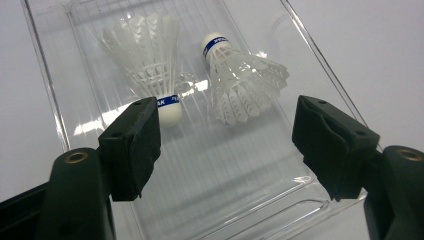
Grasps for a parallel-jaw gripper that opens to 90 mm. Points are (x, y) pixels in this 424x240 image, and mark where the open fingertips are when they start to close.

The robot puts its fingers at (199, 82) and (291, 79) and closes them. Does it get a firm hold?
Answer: Yes

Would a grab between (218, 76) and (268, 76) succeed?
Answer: No

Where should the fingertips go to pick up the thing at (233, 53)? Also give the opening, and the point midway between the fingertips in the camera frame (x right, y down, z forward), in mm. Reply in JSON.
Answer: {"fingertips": [[193, 78], [291, 74]], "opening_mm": 86, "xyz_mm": [27, -38, 186]}

